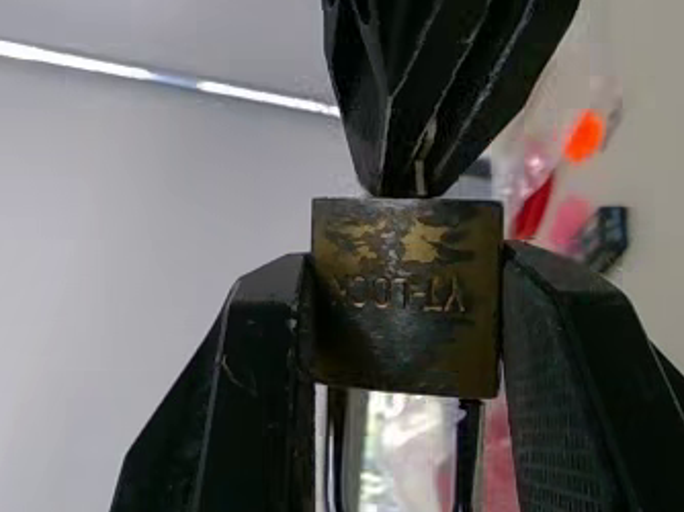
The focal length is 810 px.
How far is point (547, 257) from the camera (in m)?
0.09
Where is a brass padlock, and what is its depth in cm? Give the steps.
Pixel: (406, 269)
Endpoints: (403, 392), (408, 202)
Apparent span = sqrt((408 - 403)^2 + (392 - 202)^2) = 190 px
Real span ≈ 2.3 cm
Distance from the camera = focal length * real span / apparent span = 810 * 2.3 / 190 = 9.8 cm
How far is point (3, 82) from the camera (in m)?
1.08
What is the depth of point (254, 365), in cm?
7.1
